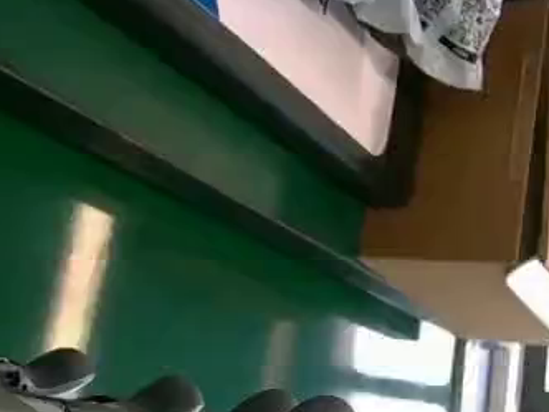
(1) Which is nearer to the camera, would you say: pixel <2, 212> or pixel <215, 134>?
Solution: pixel <2, 212>
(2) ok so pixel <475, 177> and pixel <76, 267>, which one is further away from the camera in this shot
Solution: pixel <475, 177>
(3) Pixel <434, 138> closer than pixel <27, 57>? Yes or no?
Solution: no
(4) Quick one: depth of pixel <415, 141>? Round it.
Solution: 0.48m
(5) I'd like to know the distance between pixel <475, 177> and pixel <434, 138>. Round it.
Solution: 0.04m
